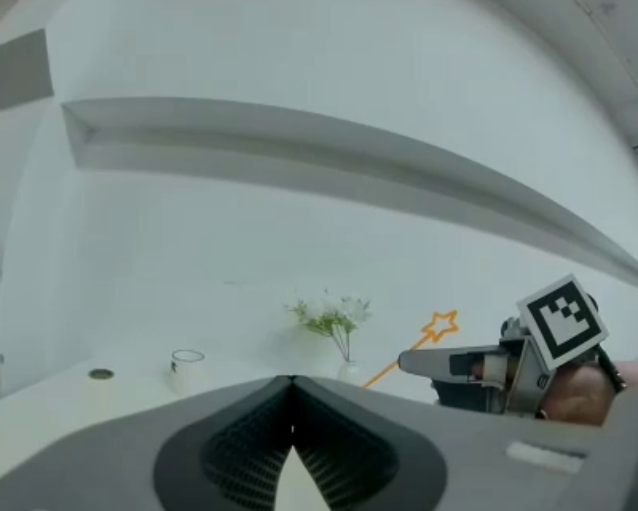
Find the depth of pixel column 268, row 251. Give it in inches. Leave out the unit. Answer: 25.3
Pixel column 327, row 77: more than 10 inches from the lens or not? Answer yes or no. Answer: yes
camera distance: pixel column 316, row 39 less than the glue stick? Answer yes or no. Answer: not in the image
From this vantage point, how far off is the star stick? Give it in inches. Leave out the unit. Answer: 29.6
